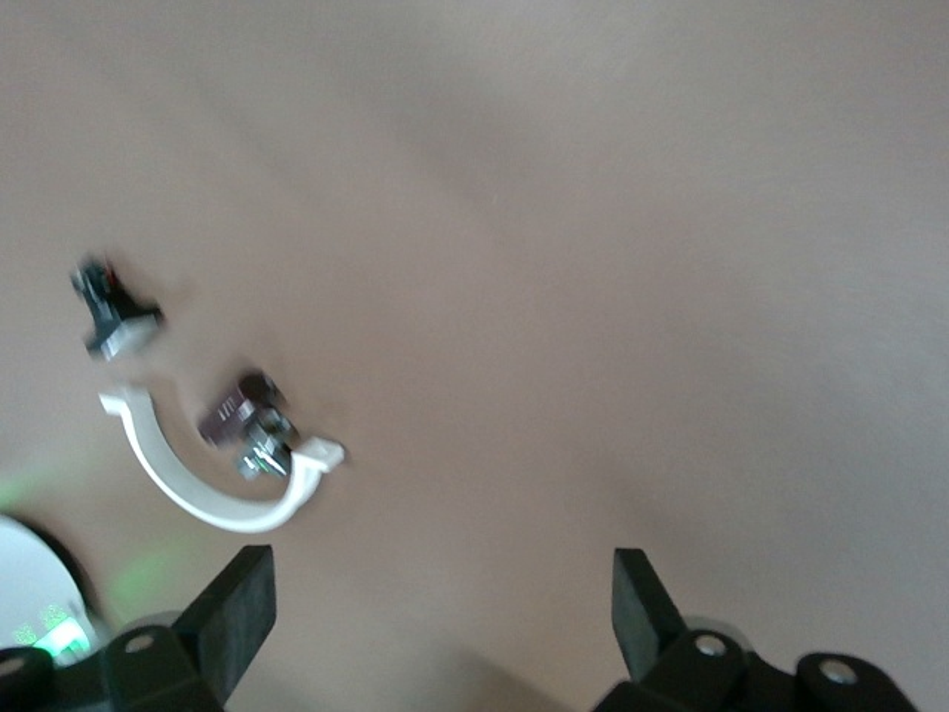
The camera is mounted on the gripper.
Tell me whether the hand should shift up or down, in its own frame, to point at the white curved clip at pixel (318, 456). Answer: You'd move down.
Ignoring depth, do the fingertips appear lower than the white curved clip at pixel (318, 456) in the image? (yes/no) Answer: Yes.
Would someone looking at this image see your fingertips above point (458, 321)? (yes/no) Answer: No.
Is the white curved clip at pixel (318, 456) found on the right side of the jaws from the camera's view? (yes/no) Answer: No.
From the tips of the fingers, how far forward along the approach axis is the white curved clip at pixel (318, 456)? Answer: 235 millimetres in the pointing direction.
